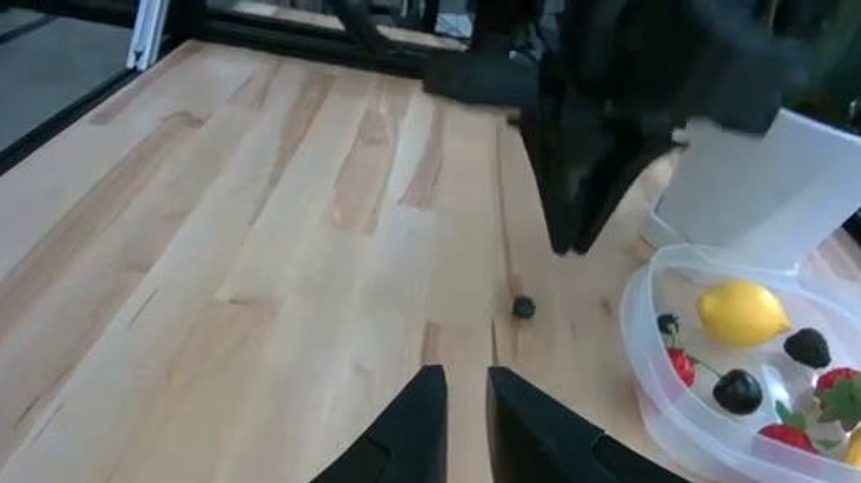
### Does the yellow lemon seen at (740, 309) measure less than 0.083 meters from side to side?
Yes

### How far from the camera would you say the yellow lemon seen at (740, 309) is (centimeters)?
Approx. 35.1 centimeters

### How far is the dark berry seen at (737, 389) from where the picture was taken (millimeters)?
Approx. 312 millimeters

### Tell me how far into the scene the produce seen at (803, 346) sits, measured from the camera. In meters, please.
Approx. 0.357 meters

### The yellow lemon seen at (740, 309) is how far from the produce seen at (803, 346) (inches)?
Approx. 2.1 inches

